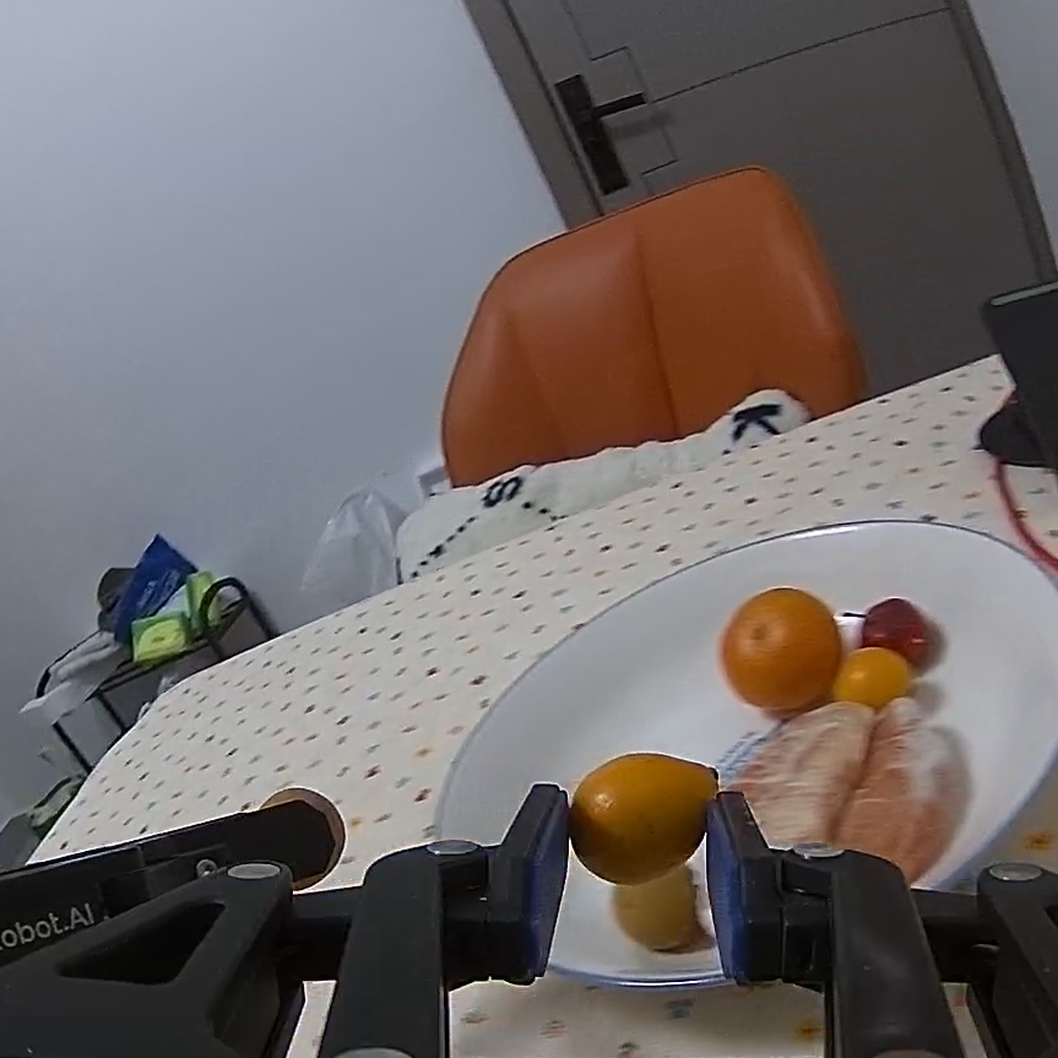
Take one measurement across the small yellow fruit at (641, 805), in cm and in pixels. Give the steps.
Actual size ≈ 2.1 cm
Opposite edges: (617, 883), (658, 754)
Apparent size = √((658 − 617)² + (883 − 754)²) = 135 px
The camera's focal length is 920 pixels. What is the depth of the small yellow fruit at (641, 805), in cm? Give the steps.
Depth = focal length × actual size / apparent size = 920 × 2.1 / 135 = 14.3 cm
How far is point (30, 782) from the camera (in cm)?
229.4
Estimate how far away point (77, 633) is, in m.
2.052
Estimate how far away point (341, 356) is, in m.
1.762
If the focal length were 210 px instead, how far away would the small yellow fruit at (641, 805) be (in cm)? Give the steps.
Depth = focal length × actual size / apparent size = 210 × 2.1 / 135 = 3.3 cm
